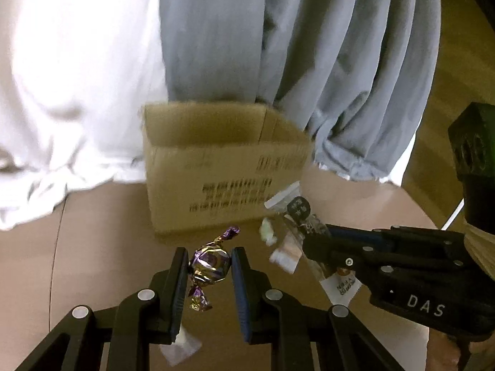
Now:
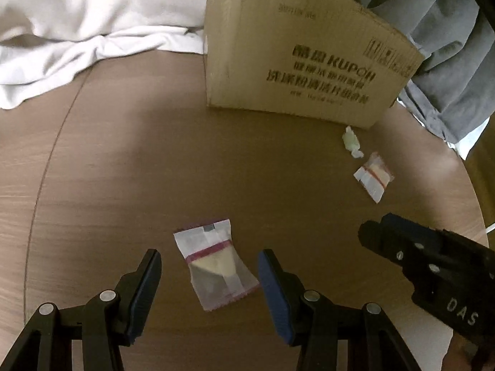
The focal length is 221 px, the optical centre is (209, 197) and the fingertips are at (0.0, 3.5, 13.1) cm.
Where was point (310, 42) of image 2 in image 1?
[213, 179]
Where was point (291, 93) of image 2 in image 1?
[210, 214]
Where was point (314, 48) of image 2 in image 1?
[217, 182]
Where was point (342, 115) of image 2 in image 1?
[257, 213]
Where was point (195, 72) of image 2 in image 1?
[143, 201]
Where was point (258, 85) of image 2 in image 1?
[185, 216]
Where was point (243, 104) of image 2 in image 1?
[178, 230]
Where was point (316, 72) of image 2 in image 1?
[224, 195]
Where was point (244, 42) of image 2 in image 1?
[168, 194]
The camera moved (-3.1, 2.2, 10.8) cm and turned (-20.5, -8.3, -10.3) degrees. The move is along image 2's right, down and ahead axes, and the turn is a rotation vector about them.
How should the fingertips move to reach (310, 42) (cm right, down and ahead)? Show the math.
Same point in image 1: (213, 179)
Lens distortion: too large to triangulate
Depth ≈ 13.8 cm
Right of the camera ≈ 8.5 cm
Down from the camera ≈ -13.2 cm
From the fingertips = (right, down, depth) - fingertips = (8.5, -13.2, 13.8) - (0.0, 3.5, 13.1) = (8.5, -16.7, 0.7) cm
Would closing now pinch that exact spot? no
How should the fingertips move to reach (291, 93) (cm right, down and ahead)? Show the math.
Same point in image 1: (210, 214)
Lens distortion: too large to triangulate
Depth ≈ 19.8 cm
Right of the camera ≈ 8.4 cm
Down from the camera ≈ -10.7 cm
From the fingertips = (right, down, depth) - fingertips = (8.4, -10.7, 19.8) - (0.0, 3.5, 13.1) = (8.4, -14.2, 6.7) cm
Would closing now pinch that exact spot? no
